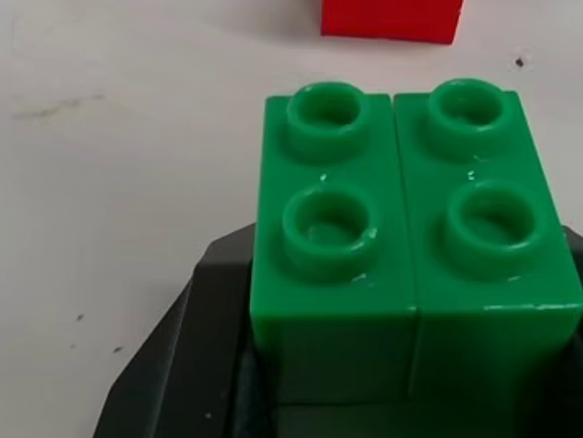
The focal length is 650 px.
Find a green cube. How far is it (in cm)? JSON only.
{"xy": [333, 291], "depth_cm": 6.5}
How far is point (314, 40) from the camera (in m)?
0.15
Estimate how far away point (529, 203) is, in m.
0.07
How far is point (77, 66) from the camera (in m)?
0.14
